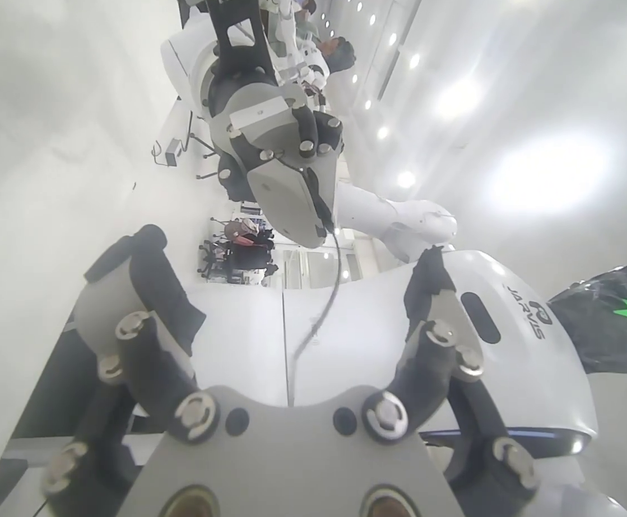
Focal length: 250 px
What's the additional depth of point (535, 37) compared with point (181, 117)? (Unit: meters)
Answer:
0.86 m
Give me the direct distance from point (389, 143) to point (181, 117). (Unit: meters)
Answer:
4.30 m
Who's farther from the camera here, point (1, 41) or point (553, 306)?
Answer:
point (553, 306)
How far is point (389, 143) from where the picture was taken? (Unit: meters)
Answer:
5.31 m
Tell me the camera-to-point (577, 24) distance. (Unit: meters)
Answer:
2.89 m
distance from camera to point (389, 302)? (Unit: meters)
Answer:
0.40 m
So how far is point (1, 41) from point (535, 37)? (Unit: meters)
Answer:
5.08 m
